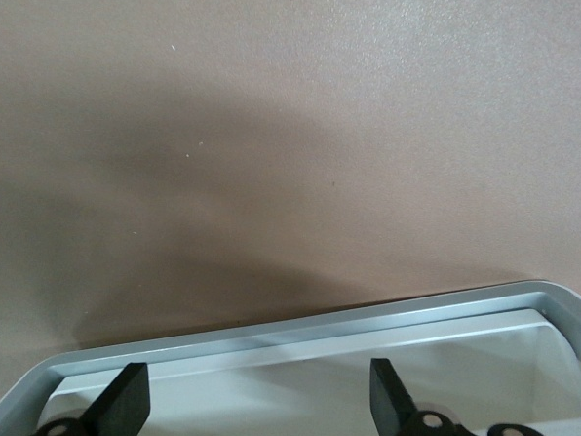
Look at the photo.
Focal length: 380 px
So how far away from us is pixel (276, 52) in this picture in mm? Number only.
157
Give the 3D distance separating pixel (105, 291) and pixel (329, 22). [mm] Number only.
173
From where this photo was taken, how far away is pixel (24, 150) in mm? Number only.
175
